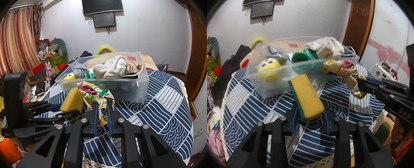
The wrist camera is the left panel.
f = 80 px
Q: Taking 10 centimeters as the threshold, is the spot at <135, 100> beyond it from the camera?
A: yes
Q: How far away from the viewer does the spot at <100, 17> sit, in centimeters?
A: 102.2 centimeters
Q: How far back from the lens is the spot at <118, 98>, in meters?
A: 0.192 meters
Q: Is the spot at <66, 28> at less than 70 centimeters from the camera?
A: no
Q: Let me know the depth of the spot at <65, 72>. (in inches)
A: 10.2 inches
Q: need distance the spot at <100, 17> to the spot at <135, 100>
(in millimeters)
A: 1508 millimeters
